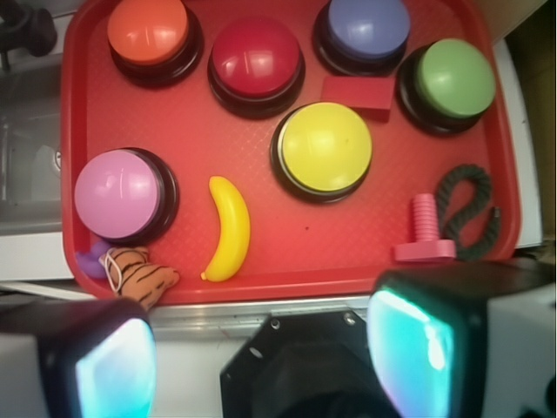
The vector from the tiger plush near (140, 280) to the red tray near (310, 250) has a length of 5.5 inches.
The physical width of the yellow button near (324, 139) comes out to 2.9 inches.
